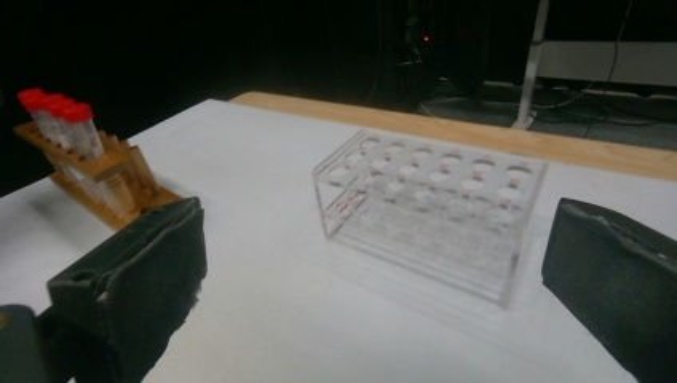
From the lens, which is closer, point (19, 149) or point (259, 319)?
point (259, 319)

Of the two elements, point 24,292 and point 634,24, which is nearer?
point 24,292

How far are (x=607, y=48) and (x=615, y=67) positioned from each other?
0.084 m

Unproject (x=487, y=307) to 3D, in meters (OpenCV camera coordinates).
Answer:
(0.103, 0.080, 0.238)

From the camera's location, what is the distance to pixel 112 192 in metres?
0.319

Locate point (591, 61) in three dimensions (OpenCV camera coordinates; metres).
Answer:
(1.005, -0.513, 1.363)

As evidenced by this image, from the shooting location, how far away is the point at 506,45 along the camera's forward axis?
6.256 ft

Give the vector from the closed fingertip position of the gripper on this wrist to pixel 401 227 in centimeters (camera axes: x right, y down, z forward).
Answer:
(4.4, 2.4, 17.4)

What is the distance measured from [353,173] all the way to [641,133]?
1757 mm

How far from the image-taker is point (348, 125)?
1.624 ft

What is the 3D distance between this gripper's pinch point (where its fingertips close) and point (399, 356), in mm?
148

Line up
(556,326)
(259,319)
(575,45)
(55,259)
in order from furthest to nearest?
(575,45)
(55,259)
(259,319)
(556,326)

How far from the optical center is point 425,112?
6.274 feet

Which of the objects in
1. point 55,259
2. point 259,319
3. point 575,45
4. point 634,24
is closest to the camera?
point 259,319

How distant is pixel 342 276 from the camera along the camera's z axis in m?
0.278

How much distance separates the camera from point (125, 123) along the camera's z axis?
1118 millimetres

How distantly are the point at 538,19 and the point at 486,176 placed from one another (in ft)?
4.810

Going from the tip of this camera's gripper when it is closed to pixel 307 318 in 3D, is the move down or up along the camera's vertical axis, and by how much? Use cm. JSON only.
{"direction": "down", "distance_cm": 8.6}

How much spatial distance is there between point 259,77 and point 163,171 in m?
1.290

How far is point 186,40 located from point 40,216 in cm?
104.9

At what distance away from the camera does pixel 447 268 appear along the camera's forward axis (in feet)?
0.881

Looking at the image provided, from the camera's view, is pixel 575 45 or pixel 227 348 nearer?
pixel 227 348

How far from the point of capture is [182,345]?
246mm

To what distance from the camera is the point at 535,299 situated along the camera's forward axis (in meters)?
0.238

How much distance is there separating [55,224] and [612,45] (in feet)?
5.683

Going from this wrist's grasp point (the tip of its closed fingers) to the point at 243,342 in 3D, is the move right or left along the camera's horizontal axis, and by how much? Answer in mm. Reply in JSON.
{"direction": "left", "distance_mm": 75}

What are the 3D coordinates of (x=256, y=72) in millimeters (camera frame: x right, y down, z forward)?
(-381, -553, 1619)
